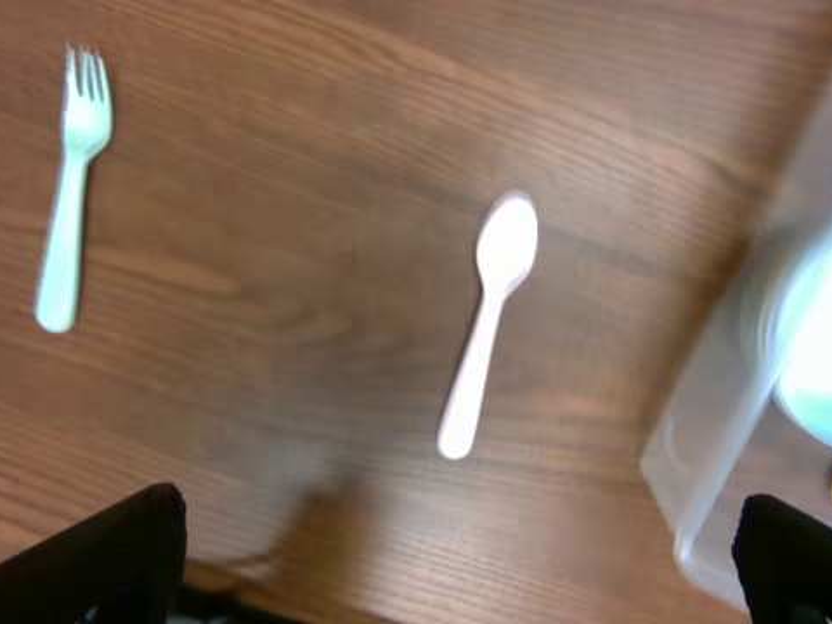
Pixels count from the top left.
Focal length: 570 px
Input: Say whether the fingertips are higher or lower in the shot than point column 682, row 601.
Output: In the shot, the fingertips appear higher than point column 682, row 601.
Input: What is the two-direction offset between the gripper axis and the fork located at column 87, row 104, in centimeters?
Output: To center the fork located at column 87, row 104 on the tool axis, the gripper moves 20.7 centimeters left and 4.0 centimeters up.
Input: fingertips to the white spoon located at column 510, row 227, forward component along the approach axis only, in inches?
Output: The white spoon located at column 510, row 227 lies ahead of the gripper tips, along the gripper axis, by 9.4 inches.
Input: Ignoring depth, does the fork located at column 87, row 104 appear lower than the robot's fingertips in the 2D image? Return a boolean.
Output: False.
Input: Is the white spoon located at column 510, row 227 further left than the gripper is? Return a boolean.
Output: False
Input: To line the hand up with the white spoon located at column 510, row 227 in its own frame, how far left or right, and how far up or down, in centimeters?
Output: In the gripper frame, pointing the fingers straight at the white spoon located at column 510, row 227 calls for a shift of 2.6 centimeters right and 2.5 centimeters down.
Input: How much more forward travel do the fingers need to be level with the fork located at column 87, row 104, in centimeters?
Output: Measured along the approach axis, the fingertips are short of the fork located at column 87, row 104 by 25.4 centimeters.
